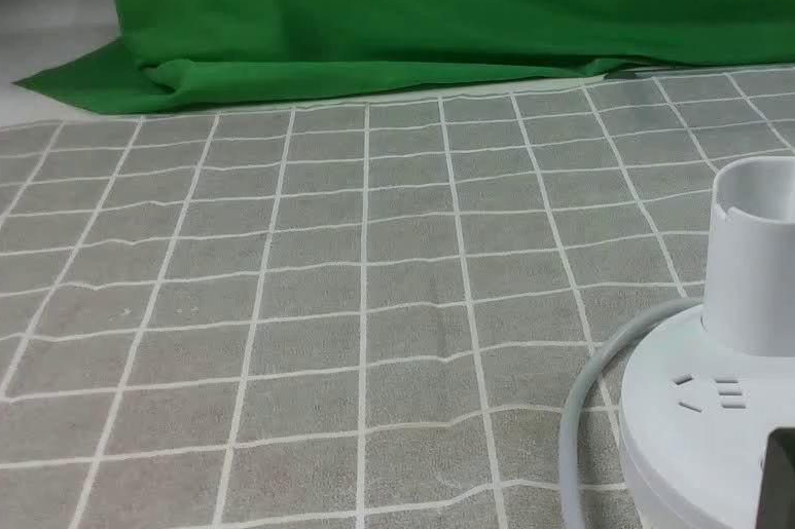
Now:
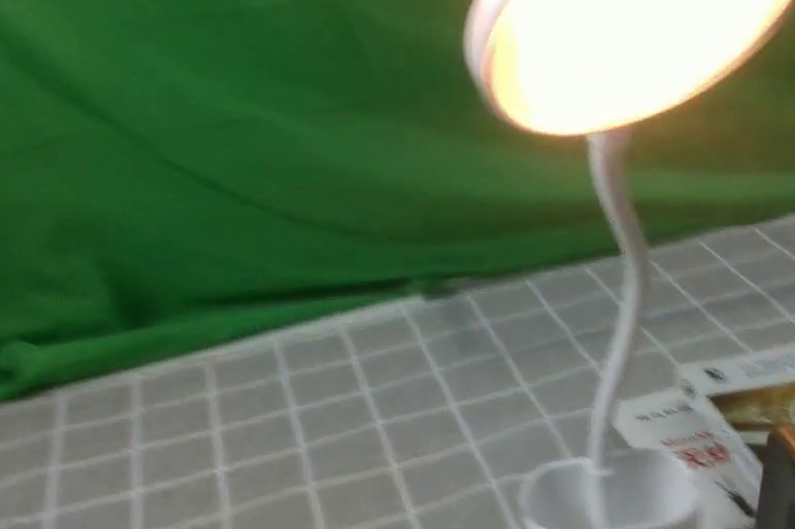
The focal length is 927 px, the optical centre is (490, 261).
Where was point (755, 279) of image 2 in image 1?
out of view
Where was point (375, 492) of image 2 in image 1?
[524, 227]
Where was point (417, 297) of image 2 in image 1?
[598, 76]
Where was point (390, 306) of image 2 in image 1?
[567, 80]
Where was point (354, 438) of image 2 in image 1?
[509, 181]
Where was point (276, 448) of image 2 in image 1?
[426, 180]
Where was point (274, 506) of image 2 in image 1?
[414, 225]
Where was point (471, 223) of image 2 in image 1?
out of view
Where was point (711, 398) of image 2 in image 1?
out of view
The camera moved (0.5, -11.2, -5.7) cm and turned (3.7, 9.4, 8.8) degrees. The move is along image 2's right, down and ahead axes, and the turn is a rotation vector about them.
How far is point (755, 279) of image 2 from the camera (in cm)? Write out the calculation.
Match in image 1: out of view, so can't triangulate
Estimated depth: about 65.9 cm
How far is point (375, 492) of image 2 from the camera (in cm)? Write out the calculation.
Match in image 1: (524, 227)
Lens distortion: small
Corrected for the turn = (524, 227) rotated by (-3.7, -9.4, -8.8) degrees = (371, 294)
Disparity in y = 294 - 492 = -198 px
Pixels from centre = 294 - 261 = 33 px
Depth = (focal length * move down - pixels from centre * move ahead) / disparity = (927 * (-11.2) - 33 * (-5.7)) / (-198) = (-10382.4 - (-188.1)) / (-198) = -10194.3 / (-198) = 51.5 cm
